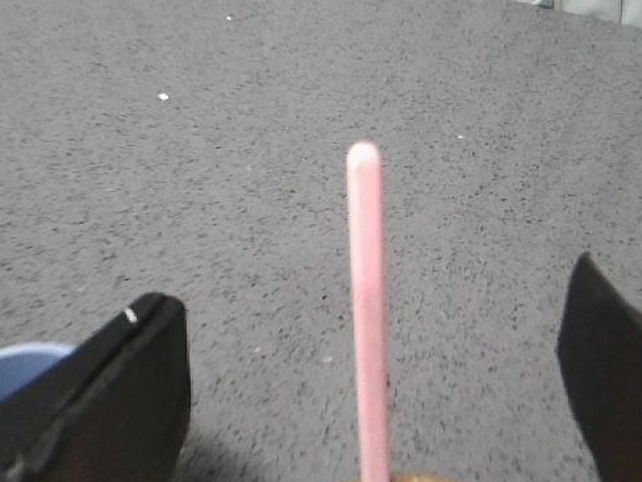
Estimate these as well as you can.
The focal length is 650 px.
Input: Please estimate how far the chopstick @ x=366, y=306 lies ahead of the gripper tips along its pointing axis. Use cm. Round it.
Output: 4 centimeters or so.
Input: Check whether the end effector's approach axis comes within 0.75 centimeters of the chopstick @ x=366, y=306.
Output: no
